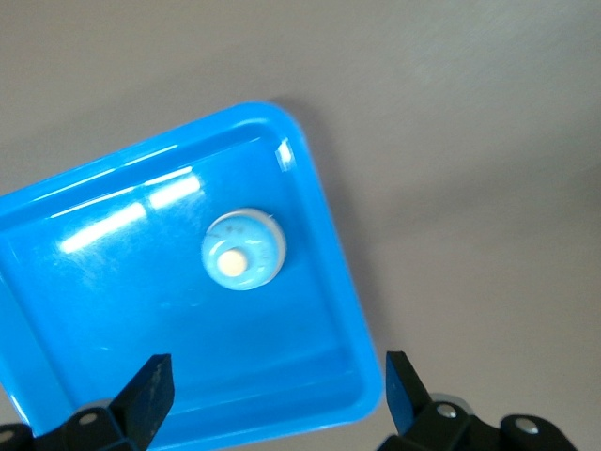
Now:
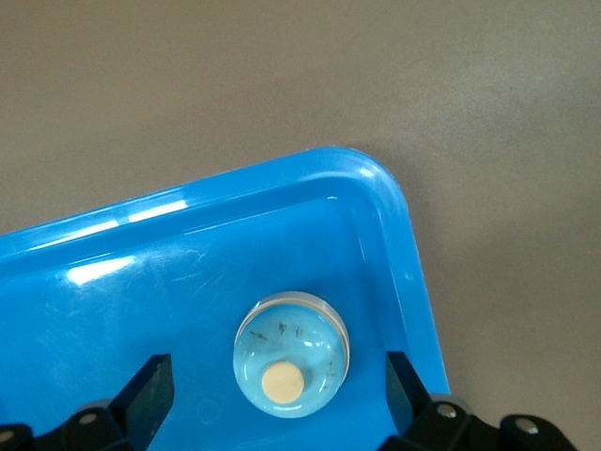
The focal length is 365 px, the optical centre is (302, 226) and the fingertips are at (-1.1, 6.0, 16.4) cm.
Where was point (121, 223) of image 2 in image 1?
[117, 167]
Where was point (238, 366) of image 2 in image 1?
[203, 257]
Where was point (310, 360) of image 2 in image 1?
[249, 248]
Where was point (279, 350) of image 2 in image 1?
[228, 243]
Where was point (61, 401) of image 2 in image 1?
[93, 300]
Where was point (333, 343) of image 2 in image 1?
[266, 237]
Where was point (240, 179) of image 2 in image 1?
[192, 129]
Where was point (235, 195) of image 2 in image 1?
[190, 141]
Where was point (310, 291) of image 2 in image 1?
[252, 206]
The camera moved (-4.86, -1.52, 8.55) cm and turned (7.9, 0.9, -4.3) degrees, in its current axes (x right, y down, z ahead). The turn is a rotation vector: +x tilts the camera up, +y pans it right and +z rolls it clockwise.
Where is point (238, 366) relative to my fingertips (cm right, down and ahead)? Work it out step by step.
Match in image 1: (203, 257)
Lens distortion: small
Corrected for the turn = (203, 257) rotated by (-7.9, -0.9, 4.3) degrees = (191, 301)
Shift in y = 301 - 366 = -65 px
Pixels from centre = 301 - 226 = 75 px
Depth = (focal length × move down - pixels from centre × move ahead) / shift = (365 × (-1.52) - 75 × 8.55) / (-65) = (-554.8 - 641.25) / (-65) = -1196.05 / (-65) = 18.4 cm
Right of the camera = (x - centre x) × depth / focal length = (238 - 302) × 18.4 / 365 = -3.2 cm
Down from the camera = (y - centre y) × depth / focal length = (366 - 226) × 18.4 / 365 = 7.1 cm
Offset = (right, down, depth) - fingertips = (-3.2, 7.1, 18.4) - (-1.1, 6.0, 16.4) = (-2.1, 1.1, 2.0) cm
Is that point where the fingertips would close? no
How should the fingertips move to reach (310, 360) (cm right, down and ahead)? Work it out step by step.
Match in image 1: (249, 248)
Lens distortion: small
Corrected for the turn = (249, 248) rotated by (-7.9, -0.9, 4.3) degrees = (239, 295)
Shift in x = 239 - 310 = -71 px
Pixels from centre = 239 - 302 = -63 px
Depth = (focal length × move right - pixels from centre × move ahead) / shift = (365 × (-4.86) - (-63) × 8.55) / (-71) = (-1773.9 - (-538.65)) / (-71) = -1235.25 / (-71) = 17.4 cm
Right of the camera = (x - centre x) × depth / focal length = (310 - 302) × 17.4 / 365 = 0.4 cm
Down from the camera = (y - centre y) × depth / focal length = (360 - 226) × 17.4 / 365 = 6.4 cm
Offset = (right, down, depth) - fingertips = (0.4, 6.4, 17.4) - (-1.1, 6.0, 16.4) = (1.5, 0.4, 1.0) cm
Is that point where the fingertips would close? maybe
